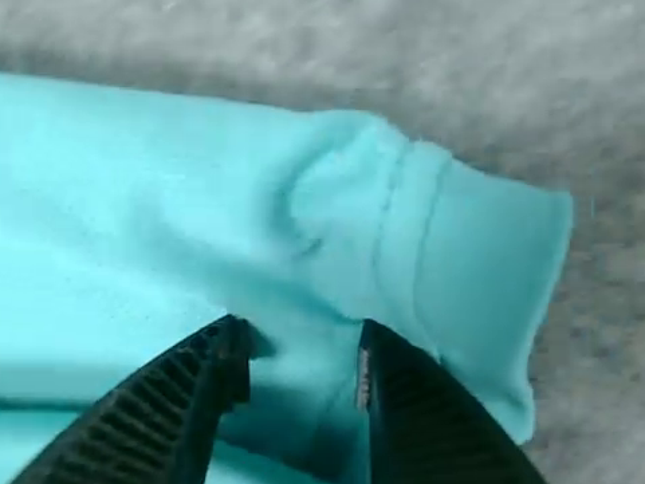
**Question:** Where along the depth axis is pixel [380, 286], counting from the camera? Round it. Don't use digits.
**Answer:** Eleven centimetres.

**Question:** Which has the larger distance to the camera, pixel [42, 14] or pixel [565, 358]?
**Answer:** Pixel [565, 358].

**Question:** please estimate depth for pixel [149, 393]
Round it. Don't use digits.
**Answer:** Ten centimetres.

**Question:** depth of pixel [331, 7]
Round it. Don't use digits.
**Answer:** Eight centimetres.

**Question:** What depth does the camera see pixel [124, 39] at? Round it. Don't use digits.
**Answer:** Nine centimetres.

